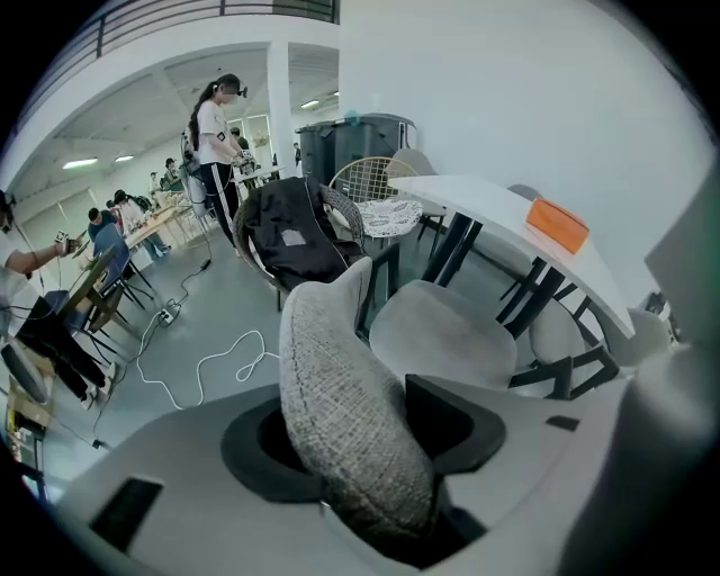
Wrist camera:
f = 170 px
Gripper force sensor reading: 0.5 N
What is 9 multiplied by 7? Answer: 9 multiplied by 7 is 63.
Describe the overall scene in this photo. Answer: A fisheye view shows a large indoor room with white walls, a grey floor, and various chairs and tables. Several people are standing or working around the room, and cables run across the floor. Large dark bins stand near the wall in the background.
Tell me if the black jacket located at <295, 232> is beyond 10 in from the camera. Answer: yep
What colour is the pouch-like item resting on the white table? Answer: Bright orange.
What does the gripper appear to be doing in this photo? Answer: It appears to be holding a stuffed fabric object between its jaws.
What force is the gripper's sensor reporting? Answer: The gripper's force sensor is reporting 0.5 N.
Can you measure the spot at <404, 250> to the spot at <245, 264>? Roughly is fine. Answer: 57 in
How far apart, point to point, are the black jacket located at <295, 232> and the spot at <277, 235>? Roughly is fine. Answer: 3 in
